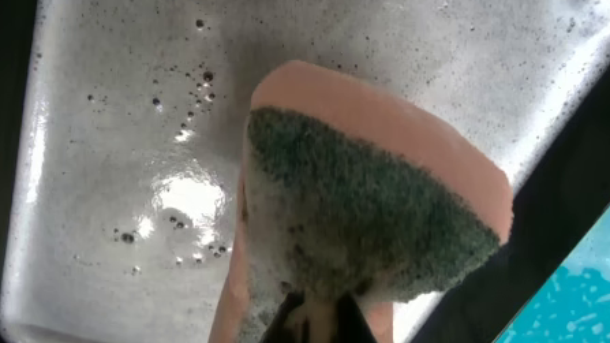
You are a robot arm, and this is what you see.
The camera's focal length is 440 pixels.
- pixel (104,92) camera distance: 15.3 cm
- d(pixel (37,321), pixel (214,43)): 15.6 cm
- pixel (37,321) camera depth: 20.5 cm
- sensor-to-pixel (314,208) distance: 9.1 cm
